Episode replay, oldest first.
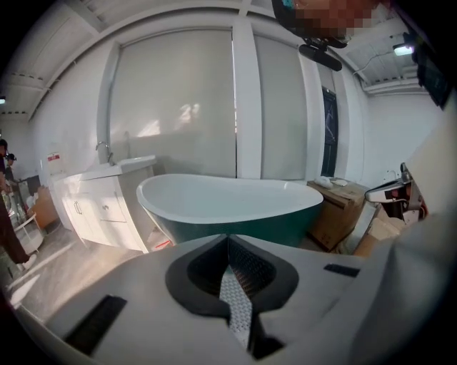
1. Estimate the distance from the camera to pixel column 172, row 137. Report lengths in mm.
1001 mm.
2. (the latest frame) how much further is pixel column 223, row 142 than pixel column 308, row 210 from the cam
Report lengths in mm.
584 mm.
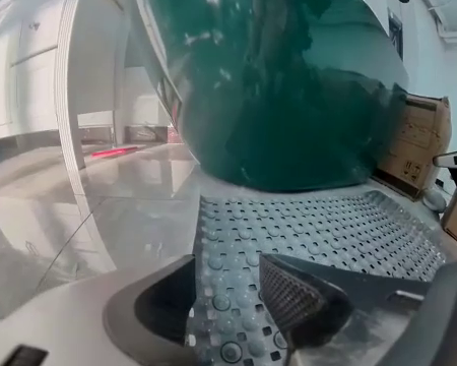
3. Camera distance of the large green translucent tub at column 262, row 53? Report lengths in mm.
221 mm.
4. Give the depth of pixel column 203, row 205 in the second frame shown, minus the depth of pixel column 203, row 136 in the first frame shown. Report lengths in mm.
-722 mm.
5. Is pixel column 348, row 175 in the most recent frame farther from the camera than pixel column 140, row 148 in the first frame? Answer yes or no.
No.
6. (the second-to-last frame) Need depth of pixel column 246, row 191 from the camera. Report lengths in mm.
1027 mm.
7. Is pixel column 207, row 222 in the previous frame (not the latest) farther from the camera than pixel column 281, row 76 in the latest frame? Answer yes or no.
Yes.
